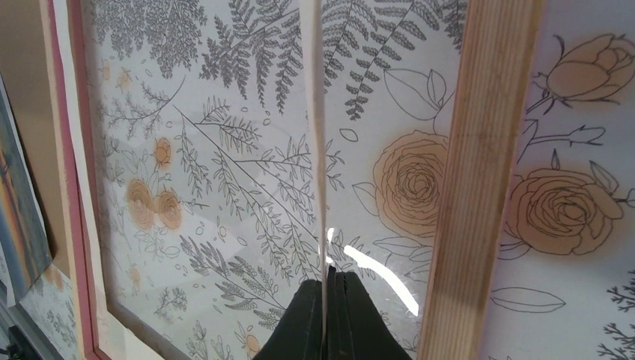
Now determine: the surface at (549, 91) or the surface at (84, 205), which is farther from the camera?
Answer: The surface at (84, 205).
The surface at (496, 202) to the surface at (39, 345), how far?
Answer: 65.5 cm.
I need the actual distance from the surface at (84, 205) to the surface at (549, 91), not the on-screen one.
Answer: 33.8 cm.
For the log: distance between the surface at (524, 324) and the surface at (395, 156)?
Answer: 7.0 cm.
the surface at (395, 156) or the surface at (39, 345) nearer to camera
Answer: The surface at (395, 156).
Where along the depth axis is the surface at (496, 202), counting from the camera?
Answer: 8.7 cm.
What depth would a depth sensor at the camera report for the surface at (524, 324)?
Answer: 10.4 cm.
